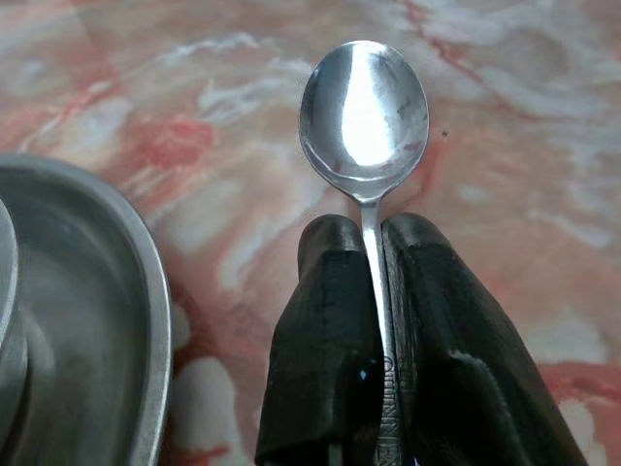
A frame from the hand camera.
Check which of the surface at (193, 430) and the surface at (231, 212) is farther from the camera. -> The surface at (231, 212)
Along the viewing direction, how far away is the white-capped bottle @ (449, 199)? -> I can't find the white-capped bottle in this picture.
